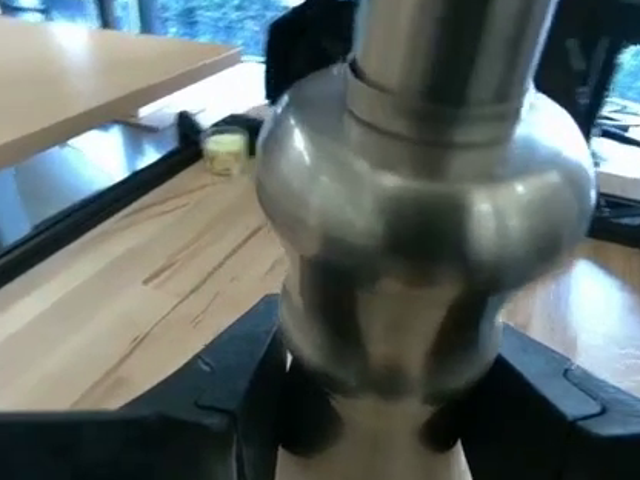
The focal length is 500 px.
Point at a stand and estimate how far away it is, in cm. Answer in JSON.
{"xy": [430, 245], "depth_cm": 5.6}
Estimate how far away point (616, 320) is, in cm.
42.2
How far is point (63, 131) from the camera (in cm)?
56.9
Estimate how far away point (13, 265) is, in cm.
44.5
